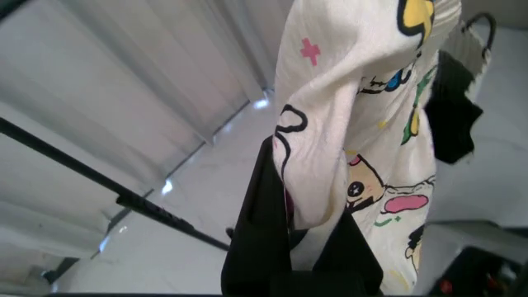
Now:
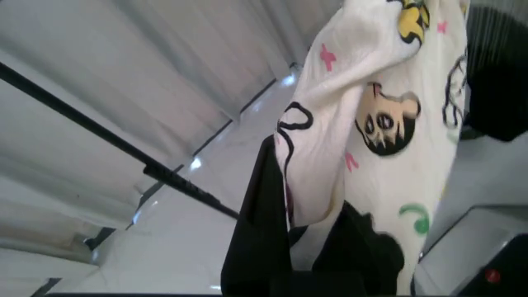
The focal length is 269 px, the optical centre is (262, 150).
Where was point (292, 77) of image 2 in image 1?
[265, 100]
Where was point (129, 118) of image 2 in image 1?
[98, 142]
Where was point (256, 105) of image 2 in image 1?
[228, 127]
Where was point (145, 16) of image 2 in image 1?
[118, 42]
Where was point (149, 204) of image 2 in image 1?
[117, 230]
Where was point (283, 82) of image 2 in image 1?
[255, 104]
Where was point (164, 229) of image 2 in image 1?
[134, 257]
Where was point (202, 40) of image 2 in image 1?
[175, 66]
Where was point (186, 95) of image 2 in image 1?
[158, 118]
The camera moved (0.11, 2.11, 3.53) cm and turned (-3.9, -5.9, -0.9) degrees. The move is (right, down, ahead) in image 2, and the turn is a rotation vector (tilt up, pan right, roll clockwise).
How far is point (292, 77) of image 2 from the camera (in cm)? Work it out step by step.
Match in image 1: (265, 100)
Lens distortion: small
Corrected for the turn = (265, 100) rotated by (3.9, 5.9, 0.9) degrees = (294, 81)
Parallax in y = 81 − 77 = 4 px, too small to triangulate
Depth ≈ 162.9 cm
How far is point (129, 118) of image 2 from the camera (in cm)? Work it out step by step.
Match in image 1: (98, 142)
Lens distortion: small
Corrected for the turn = (98, 142) rotated by (3.9, 5.9, 0.9) degrees = (134, 122)
Parallax in x = 134 − 129 = 5 px, too small to triangulate
Depth ≈ 131.2 cm
